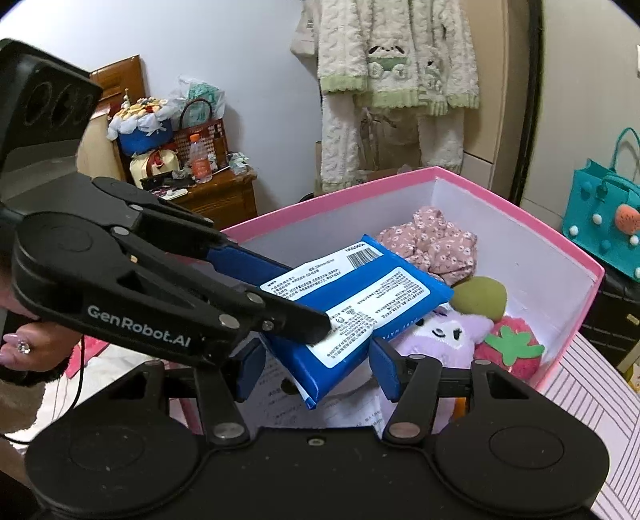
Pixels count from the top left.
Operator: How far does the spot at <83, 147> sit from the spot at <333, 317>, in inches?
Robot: 45.2 in
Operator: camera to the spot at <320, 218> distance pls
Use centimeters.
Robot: 24.7 cm
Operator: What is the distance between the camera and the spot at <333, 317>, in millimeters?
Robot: 162 mm
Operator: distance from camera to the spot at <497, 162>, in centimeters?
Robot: 91.3 cm
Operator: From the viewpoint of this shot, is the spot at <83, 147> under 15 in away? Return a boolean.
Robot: false
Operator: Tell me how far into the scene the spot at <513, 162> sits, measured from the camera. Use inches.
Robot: 36.6 in
